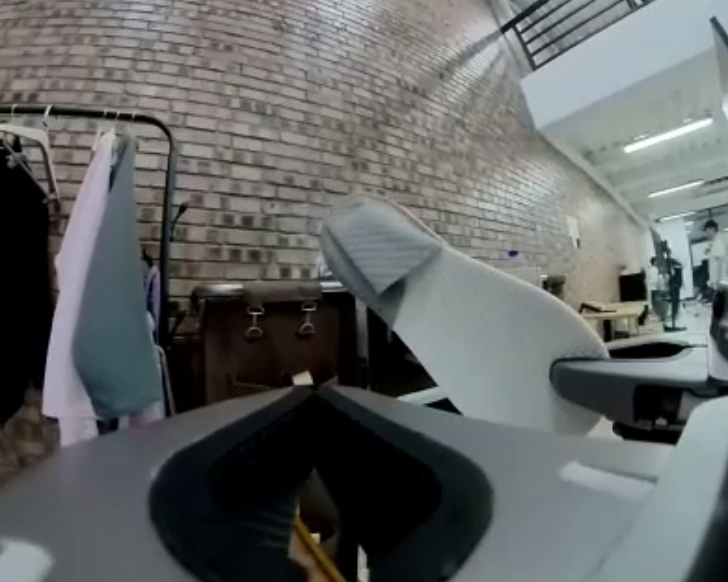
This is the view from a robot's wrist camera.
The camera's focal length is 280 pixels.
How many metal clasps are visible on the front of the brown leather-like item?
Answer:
Two
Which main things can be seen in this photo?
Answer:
Clothes rack, hanging clothes, brown bag, chair, brick wall
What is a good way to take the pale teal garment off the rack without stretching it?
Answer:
Lift it by its hanger
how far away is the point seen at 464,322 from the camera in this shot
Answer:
23.4 centimetres
